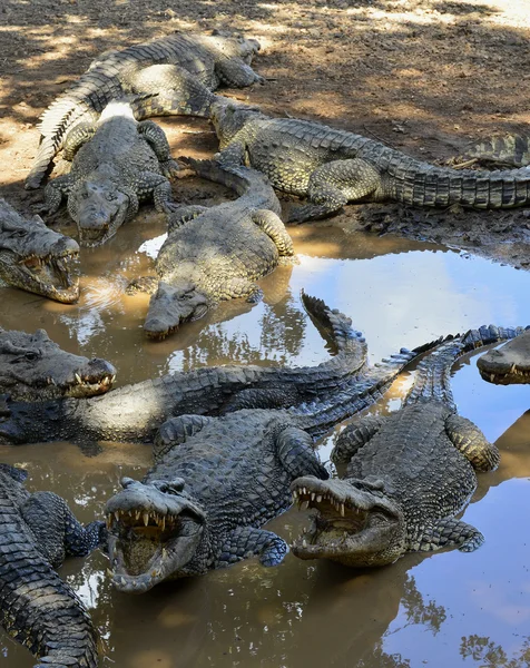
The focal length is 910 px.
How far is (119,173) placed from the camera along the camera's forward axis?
8727 millimetres

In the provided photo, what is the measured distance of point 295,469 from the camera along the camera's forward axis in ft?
16.1

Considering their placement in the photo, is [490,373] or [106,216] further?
[106,216]

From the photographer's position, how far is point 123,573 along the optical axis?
3.87 m

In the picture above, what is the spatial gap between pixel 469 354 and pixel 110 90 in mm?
6318

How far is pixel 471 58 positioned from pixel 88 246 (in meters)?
6.81

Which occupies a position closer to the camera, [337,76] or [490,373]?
[490,373]

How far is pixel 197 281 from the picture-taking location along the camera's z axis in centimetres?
716

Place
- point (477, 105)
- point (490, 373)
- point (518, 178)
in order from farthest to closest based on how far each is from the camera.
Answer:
point (477, 105), point (518, 178), point (490, 373)

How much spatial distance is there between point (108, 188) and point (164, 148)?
1.35m

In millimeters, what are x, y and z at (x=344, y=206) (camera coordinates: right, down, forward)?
(768, -1229, 8773)

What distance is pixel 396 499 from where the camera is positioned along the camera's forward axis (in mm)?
4578

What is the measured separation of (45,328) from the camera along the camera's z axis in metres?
6.88

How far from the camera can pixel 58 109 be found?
10.2 meters

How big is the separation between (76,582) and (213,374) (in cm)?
170

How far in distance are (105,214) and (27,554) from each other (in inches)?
177

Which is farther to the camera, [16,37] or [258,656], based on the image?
[16,37]

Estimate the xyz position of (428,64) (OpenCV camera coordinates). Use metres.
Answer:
(2.19, -3.63, 12.24)

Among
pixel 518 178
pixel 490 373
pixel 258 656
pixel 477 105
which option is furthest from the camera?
pixel 477 105

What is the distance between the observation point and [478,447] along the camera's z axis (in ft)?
16.8

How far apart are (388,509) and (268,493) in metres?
0.82

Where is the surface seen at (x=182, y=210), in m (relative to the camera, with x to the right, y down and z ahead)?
(-0.75, -1.11, 8.22)

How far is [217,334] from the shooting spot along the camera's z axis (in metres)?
6.82
